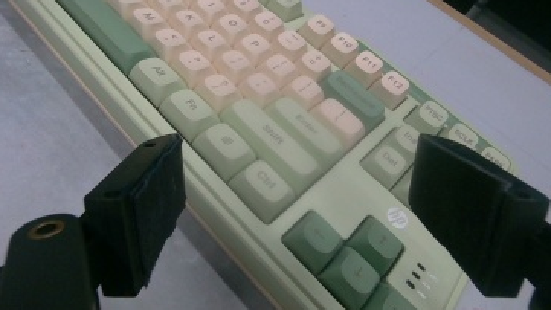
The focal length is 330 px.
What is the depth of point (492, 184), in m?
0.070
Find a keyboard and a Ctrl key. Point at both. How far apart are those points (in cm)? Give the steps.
Keyboard: at (191, 41), depth: about 17.4 cm
Ctrl key: at (266, 194), depth: about 12.9 cm
Difference across the image: about 8.4 cm
Depth difference = 17.4 - 12.9 = 4.5 cm
Straight-line distance = sqrt(difference across the image^2 + depth difference^2) = sqrt(8.4^2 + 4.5^2) = 9.5 cm
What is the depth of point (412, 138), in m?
0.167
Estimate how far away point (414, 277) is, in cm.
13.3
